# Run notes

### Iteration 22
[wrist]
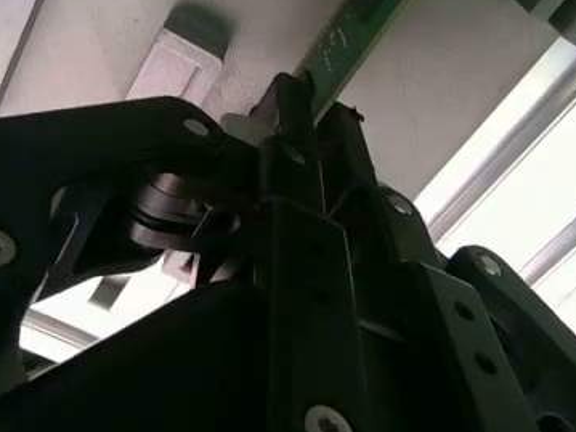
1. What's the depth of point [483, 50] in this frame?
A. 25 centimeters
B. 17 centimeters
B
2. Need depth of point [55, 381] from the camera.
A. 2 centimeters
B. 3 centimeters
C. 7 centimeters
C
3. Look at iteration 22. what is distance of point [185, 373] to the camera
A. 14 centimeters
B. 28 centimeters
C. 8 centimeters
C

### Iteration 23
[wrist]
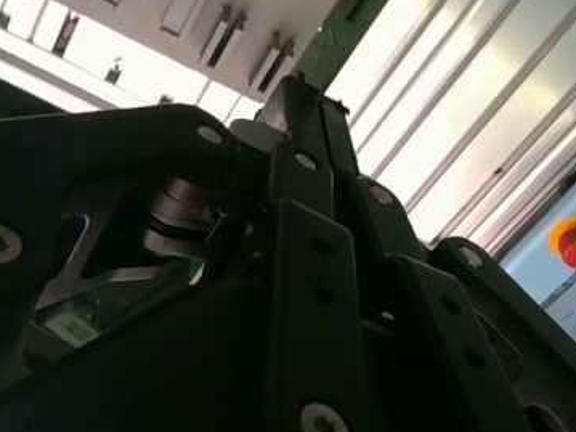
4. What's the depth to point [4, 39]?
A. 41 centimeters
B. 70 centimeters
A
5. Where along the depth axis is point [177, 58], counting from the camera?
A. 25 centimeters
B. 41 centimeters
B
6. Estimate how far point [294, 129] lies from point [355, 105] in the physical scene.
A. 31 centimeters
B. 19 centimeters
A
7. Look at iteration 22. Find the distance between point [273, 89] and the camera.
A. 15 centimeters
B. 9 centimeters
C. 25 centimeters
A
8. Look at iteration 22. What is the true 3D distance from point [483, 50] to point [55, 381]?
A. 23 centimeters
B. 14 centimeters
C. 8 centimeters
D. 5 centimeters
B
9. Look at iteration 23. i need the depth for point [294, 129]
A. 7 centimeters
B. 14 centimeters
B
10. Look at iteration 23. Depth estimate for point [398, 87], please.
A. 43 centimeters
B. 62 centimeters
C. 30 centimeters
A
